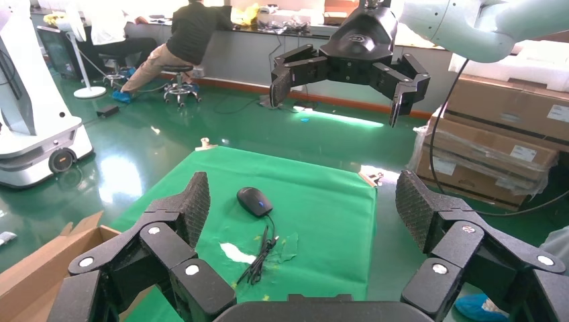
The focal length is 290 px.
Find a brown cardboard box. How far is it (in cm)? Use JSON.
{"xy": [518, 110], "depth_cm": 158.2}
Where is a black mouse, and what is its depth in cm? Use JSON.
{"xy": [253, 201], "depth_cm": 70.5}
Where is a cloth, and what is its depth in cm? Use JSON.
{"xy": [196, 20], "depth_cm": 279.0}
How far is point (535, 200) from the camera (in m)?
1.805
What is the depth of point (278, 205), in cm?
72.6
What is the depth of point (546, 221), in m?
1.735
